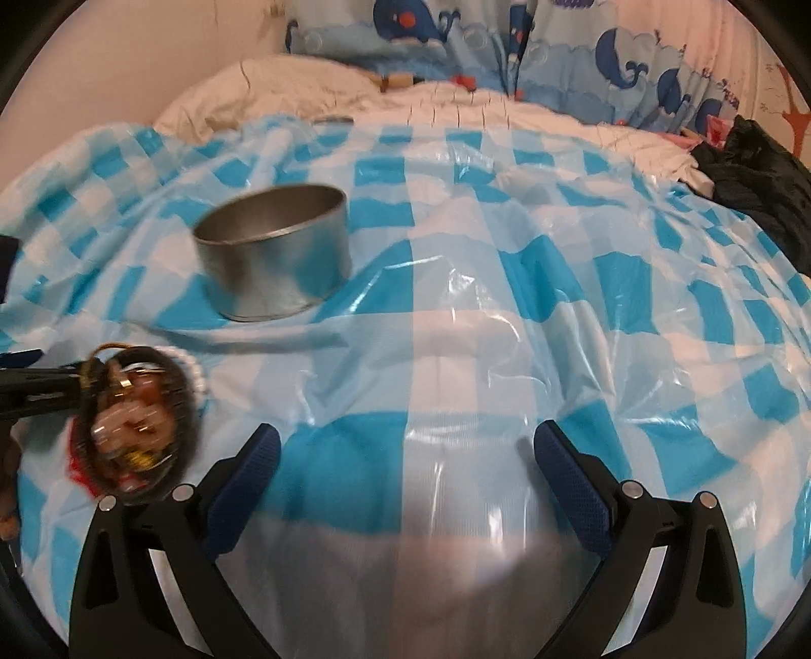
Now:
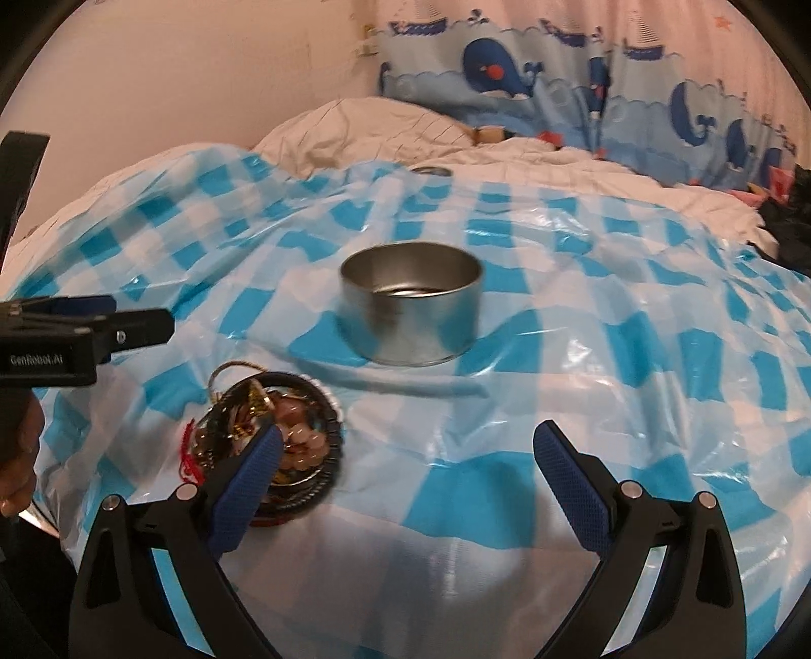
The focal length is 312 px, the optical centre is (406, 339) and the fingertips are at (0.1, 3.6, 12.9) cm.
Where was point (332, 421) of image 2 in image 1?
[178, 392]
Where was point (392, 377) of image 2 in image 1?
[243, 335]
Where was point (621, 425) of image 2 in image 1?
[523, 368]
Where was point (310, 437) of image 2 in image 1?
[165, 413]
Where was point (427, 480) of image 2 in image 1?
[286, 450]
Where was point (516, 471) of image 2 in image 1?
[381, 432]
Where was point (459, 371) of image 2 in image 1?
[316, 318]
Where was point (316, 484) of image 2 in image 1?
[168, 465]
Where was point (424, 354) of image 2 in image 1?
[280, 303]
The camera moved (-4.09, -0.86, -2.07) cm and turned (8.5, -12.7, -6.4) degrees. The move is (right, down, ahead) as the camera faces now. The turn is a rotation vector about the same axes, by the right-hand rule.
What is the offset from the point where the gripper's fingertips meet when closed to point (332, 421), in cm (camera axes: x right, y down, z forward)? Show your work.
In image 1: (178, 392)
Lens distortion: too large to triangulate
Estimated depth ≈ 15.0 cm
Right of the camera ≈ -3.7 cm
Down from the camera ≈ 4.1 cm
Offset = (right, down, depth) - fingertips = (-3.7, 4.1, 15.0) - (0.1, 3.6, 12.9) = (-3.8, 0.5, 2.1) cm
Would the fingertips close on that exact spot? no
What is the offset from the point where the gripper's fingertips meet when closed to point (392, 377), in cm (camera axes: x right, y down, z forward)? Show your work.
In image 1: (243, 335)
Lens distortion: too large to triangulate
Estimated depth ≈ 18.7 cm
Right of the camera = (x - centre x) · depth / focal length = (392 - 406) · 18.7 / 312 = -0.8 cm
Down from the camera = (y - centre y) · depth / focal length = (377 - 339) · 18.7 / 312 = 2.3 cm
Offset = (right, down, depth) - fingertips = (-0.8, 2.3, 18.7) - (0.1, 3.6, 12.9) = (-0.9, -1.3, 5.8) cm
Would the fingertips close on that exact spot? no
